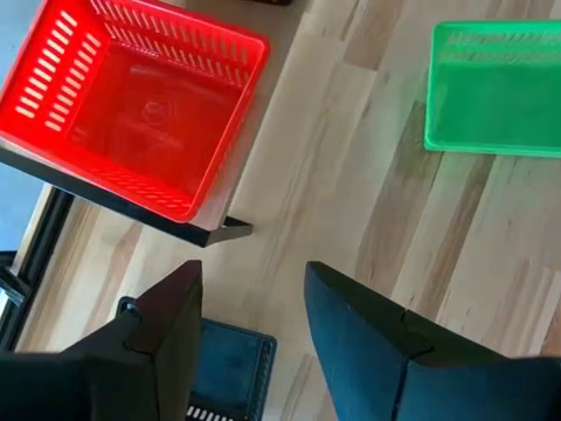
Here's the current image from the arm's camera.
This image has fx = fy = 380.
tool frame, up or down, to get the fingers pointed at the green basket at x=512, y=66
It's up.
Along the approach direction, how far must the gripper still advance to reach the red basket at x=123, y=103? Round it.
20 cm in the pointing direction.
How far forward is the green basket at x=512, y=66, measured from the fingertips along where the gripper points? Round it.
Roughly 30 cm.
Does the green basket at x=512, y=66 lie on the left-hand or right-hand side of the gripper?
Right, as far as I can tell.
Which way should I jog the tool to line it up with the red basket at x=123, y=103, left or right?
Left for the red basket at x=123, y=103.
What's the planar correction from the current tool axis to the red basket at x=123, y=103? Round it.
Shift 9 cm to the left and 4 cm up.
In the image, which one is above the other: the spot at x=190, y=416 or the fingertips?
In the image, the fingertips are above the spot at x=190, y=416.
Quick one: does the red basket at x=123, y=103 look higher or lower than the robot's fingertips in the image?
In the image, the red basket at x=123, y=103 appears higher than the robot's fingertips.
